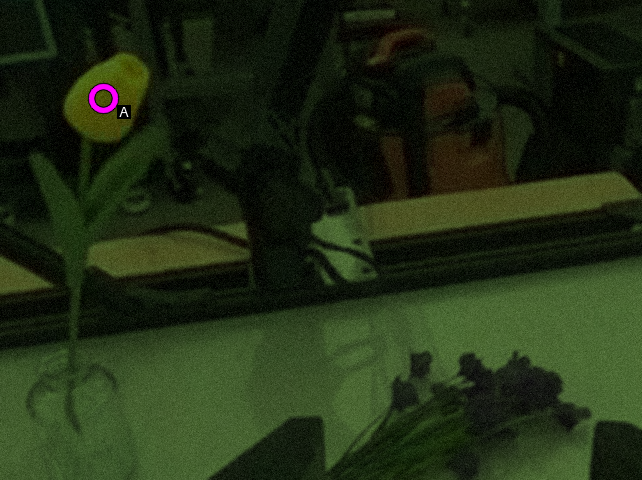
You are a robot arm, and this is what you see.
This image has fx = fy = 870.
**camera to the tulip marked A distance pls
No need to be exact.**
41 centimeters

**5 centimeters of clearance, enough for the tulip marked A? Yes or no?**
yes

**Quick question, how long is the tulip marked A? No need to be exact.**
4 centimeters

